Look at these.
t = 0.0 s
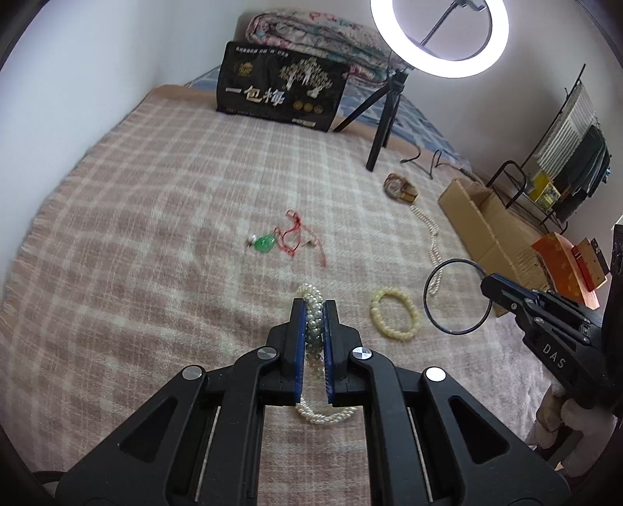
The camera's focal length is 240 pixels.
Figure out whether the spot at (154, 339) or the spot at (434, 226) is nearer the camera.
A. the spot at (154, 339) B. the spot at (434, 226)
A
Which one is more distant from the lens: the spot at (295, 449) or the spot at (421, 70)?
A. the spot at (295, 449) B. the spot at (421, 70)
B
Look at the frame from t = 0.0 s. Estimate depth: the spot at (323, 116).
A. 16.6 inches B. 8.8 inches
A
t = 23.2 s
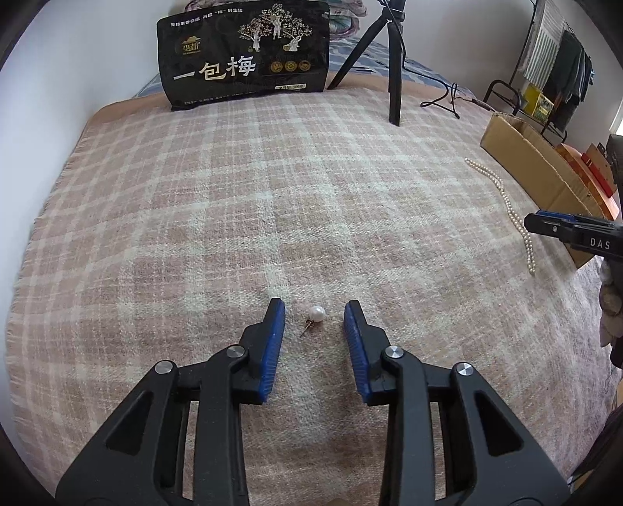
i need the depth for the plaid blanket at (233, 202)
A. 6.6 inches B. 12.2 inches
A
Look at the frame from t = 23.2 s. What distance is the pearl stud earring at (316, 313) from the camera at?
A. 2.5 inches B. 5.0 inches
B
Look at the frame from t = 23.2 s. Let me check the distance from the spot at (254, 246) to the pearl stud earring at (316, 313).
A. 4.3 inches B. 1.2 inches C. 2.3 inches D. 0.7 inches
C
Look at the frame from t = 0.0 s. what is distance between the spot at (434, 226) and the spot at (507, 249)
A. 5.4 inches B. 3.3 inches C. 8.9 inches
C
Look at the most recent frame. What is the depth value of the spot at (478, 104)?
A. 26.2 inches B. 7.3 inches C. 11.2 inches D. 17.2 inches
D
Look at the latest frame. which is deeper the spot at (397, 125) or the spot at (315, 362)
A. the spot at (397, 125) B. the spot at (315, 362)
A
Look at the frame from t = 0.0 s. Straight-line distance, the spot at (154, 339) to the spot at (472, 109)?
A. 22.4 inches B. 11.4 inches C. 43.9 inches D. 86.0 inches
D
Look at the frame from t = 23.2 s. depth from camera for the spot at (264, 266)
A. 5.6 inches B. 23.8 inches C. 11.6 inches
A
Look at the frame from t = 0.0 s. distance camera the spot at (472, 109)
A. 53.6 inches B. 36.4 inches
A
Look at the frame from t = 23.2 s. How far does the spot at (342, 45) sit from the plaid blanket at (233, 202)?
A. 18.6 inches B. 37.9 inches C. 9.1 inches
B
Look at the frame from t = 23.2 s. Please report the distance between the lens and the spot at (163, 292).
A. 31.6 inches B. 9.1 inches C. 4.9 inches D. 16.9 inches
C
